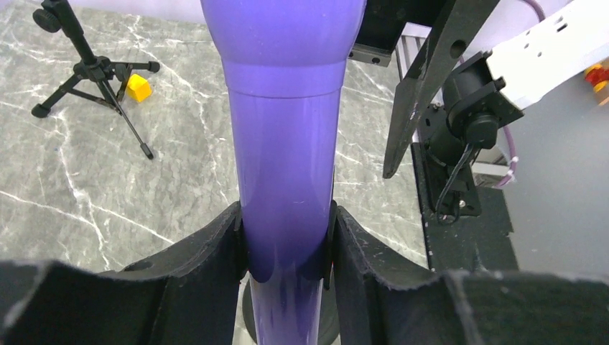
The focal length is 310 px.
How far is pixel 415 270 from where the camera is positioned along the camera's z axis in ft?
0.246

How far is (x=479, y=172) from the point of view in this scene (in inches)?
17.78

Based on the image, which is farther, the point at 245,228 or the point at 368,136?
the point at 368,136

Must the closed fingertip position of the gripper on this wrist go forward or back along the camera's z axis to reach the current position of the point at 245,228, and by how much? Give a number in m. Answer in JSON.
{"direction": "back", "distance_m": 0.028}

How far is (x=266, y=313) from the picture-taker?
0.448 ft

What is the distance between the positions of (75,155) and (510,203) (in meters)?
0.599

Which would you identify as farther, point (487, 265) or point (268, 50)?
point (487, 265)

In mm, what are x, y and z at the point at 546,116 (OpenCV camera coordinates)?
(430, -103, 542)

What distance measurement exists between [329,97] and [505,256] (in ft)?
1.342

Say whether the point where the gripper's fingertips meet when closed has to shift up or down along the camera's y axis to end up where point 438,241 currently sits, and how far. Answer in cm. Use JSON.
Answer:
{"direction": "down", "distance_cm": 6.8}

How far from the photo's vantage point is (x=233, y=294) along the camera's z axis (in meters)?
0.116

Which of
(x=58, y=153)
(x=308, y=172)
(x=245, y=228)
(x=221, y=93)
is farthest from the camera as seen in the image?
(x=221, y=93)

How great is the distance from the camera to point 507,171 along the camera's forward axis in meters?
0.461

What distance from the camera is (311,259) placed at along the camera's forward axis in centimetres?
12.1

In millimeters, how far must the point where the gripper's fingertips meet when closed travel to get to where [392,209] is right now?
294

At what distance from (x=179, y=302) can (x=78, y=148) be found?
44.1cm

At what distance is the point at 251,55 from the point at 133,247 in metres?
0.343

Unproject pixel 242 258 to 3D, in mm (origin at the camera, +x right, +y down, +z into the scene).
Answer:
(-26, 35, 130)

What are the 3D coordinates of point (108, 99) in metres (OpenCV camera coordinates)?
(-0.263, -0.101, 0.413)

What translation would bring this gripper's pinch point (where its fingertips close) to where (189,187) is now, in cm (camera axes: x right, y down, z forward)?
(-14.1, -0.1, 24.8)

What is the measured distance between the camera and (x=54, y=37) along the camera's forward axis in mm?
511

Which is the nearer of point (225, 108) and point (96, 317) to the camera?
point (96, 317)

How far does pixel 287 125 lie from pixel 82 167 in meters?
0.413

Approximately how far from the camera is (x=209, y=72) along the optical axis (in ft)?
1.677

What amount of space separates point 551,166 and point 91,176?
2.185ft

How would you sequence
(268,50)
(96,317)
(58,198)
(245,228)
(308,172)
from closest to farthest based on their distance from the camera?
(96,317), (268,50), (308,172), (245,228), (58,198)

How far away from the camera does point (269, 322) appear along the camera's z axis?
13.8cm
